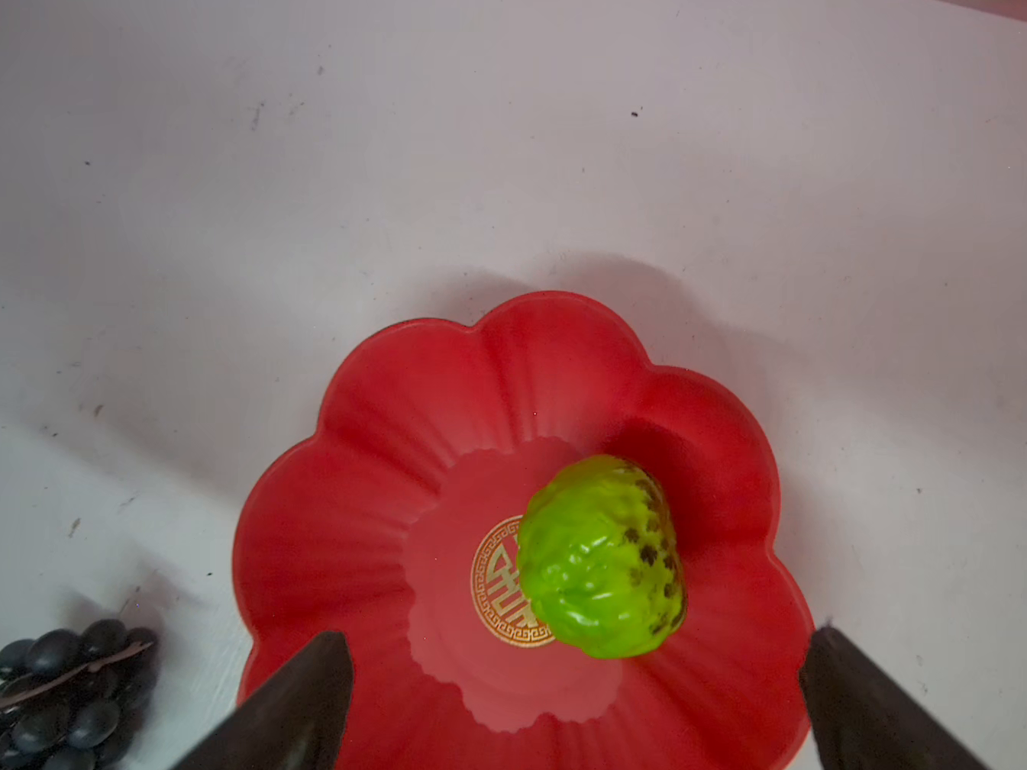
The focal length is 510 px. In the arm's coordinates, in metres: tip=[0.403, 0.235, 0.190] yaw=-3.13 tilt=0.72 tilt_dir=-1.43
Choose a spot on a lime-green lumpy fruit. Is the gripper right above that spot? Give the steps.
Lime-green lumpy fruit: at (599, 544)
Going straight down, the gripper lands at: (603, 577)
Offset right in the image ≈ -0.002 m
Offset up in the image ≈ 0.011 m
Image right, in the arm's axes = (cos(yaw), sin(yaw)) = (cos(-3.13), sin(-3.13)) = (-1.000, -0.012)
Image up, in the arm's axes = (-sin(yaw), cos(yaw)) = (0.012, -1.000)
Move = offset right × image right + offset up × image up = -0.002 × (-1.000, -0.012) + 0.011 × (0.012, -1.000) = (0.002, -0.011) m
Goal = tip + move = (0.403, 0.235) + (0.002, -0.011) = (0.405, 0.224) m
Length of the move = √(0.002² + (-0.011)²) = 0.011 m
Lined up (within 0.02 m)? 0.011 < 0.02, so yes
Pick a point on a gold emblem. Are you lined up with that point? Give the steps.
Gold emblem: at (502, 604)
Going straight down, the gripper lands at: (603, 577)
Offset right in the image ≈ -0.057 m
Offset up in the image ≈ -0.022 m
Image right, in the arm's axes = (cos(yaw), sin(yaw)) = (cos(-3.13), sin(-3.13)) = (-1.000, -0.012)
Image up, in the arm's axes = (-sin(yaw), cos(yaw)) = (0.012, -1.000)
Move = offset right × image right + offset up × image up = -0.057 × (-1.000, -0.012) + (-0.022) × (0.012, -1.000) = (0.057, 0.023) m
Goal = tip + move = (0.403, 0.235) + (0.057, 0.023) = (0.460, 0.258) m
Length of the move = √(0.057² + 0.023²) = 0.061 m
Lined up (within 0.02 m)? 0.061 ≥ 0.02, so no
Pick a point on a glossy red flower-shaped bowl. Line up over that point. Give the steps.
Glossy red flower-shaped bowl: at (496, 728)
Going straight down, the gripper lands at: (603, 577)
Offset right in the image ≈ -0.058 m
Offset up in the image ≈ -0.076 m
Image right, in the arm's axes = (cos(yaw), sin(yaw)) = (cos(-3.13), sin(-3.13)) = (-1.000, -0.012)
Image up, in the arm's axes = (-sin(yaw), cos(yaw)) = (0.012, -1.000)
Move = offset right × image right + offset up × image up = -0.058 × (-1.000, -0.012) + (-0.076) × (0.012, -1.000) = (0.057, 0.077) m
Goal = tip + move = (0.403, 0.235) + (0.057, 0.077) = (0.460, 0.312) m
Length of the move = √(0.057² + 0.077²) = 0.096 m
Lined up before moving (within 0.02 m)? 0.096 ≥ 0.02, so no
